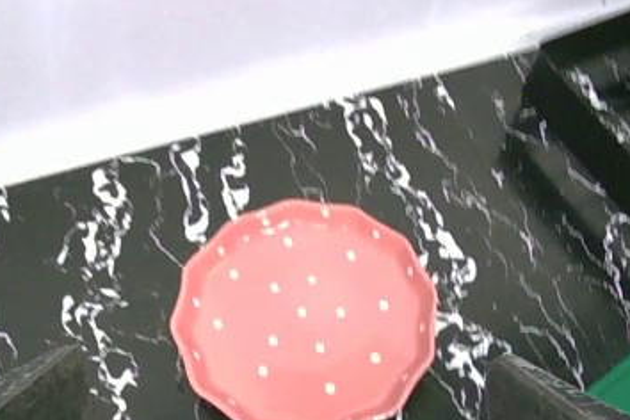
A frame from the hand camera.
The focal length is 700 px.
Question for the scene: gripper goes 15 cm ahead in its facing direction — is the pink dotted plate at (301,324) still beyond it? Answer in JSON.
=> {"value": true}
